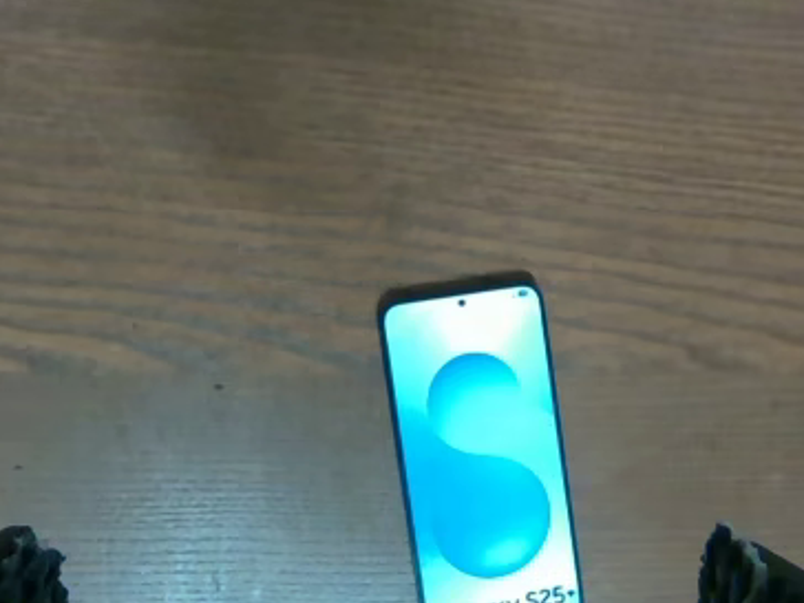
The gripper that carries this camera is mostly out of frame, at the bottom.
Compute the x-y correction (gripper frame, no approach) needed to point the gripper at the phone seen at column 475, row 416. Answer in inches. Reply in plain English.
The in-plane displacement from the gripper axis to the phone seen at column 475, row 416 amounts to 1.6 inches to the right and 4.1 inches down.
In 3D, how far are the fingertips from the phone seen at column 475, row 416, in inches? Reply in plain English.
Measured at the fingertips, my distance to the phone seen at column 475, row 416 is 9.0 inches.
